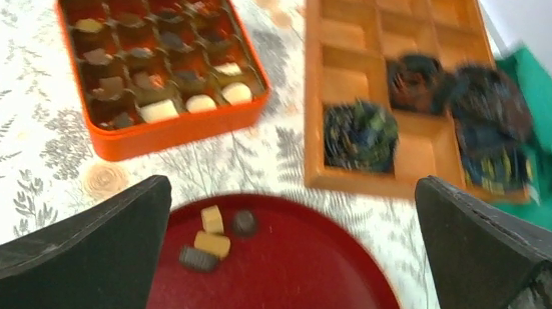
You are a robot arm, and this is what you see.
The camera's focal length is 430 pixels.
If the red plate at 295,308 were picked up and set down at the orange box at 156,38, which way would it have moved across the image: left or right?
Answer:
Left
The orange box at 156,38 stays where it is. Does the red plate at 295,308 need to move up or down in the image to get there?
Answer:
Up
